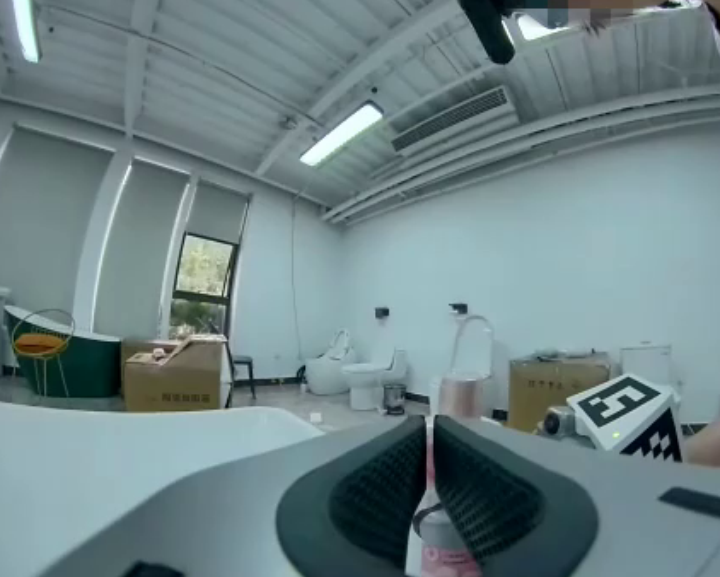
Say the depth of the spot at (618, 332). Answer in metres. 1.388 metres.
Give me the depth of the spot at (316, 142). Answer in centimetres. 250.4 centimetres.
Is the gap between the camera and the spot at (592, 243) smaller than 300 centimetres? Yep.
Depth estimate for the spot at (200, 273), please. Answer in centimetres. 340.8 centimetres.
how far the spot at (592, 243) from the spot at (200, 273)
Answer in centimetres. 453.2 centimetres.
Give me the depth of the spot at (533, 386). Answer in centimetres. 122.2 centimetres.
